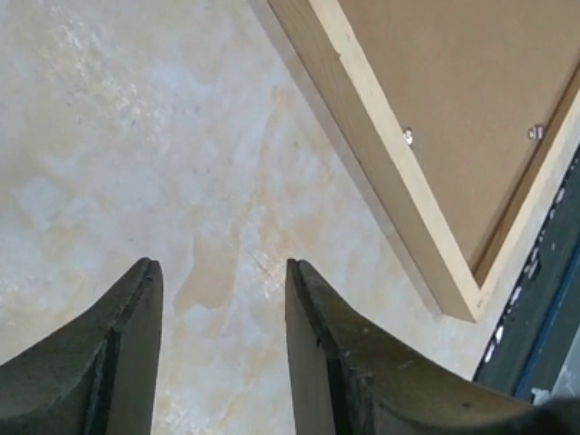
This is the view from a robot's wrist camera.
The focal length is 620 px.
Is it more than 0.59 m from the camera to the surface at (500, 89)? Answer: no
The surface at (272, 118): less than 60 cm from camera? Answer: yes
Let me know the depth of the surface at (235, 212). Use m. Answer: approx. 0.253 m
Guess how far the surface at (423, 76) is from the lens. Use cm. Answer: approx. 33.3 cm
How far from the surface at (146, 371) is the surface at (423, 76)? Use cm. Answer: approx. 25.8 cm
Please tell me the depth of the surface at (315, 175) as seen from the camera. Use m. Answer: approx. 0.287 m
